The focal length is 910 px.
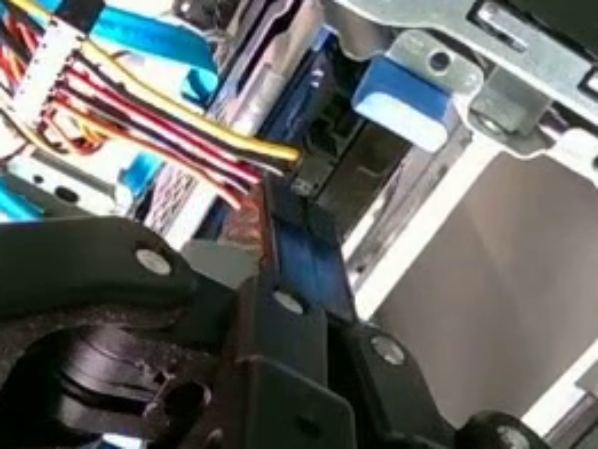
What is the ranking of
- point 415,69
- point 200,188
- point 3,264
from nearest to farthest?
point 3,264 → point 415,69 → point 200,188

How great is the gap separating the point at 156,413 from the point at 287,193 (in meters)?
0.055

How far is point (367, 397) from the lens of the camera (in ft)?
0.377

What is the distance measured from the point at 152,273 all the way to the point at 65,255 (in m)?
0.012

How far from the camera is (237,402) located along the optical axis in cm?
9.3

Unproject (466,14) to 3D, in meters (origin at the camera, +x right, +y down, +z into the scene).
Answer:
(0.025, -0.032, 0.145)

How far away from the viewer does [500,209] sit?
0.285 meters

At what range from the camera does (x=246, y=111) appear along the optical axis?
0.172 metres

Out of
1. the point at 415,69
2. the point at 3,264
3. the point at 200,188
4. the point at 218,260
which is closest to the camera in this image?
the point at 3,264

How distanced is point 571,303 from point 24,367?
0.490 ft

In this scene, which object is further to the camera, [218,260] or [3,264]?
[218,260]

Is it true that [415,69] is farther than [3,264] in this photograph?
Yes

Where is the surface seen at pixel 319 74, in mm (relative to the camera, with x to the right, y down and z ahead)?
(3, -27, 167)

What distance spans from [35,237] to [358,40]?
7.8 centimetres

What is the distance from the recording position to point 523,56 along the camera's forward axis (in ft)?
0.486

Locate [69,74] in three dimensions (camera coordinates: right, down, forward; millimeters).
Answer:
(-38, -25, 149)

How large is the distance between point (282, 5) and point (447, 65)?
61 millimetres

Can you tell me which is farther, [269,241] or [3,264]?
[269,241]

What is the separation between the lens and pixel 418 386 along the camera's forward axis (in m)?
0.122

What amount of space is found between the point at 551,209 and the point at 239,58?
9.6 cm

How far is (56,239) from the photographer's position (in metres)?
0.103

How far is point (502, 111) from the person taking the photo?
0.172m

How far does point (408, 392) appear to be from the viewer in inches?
4.71
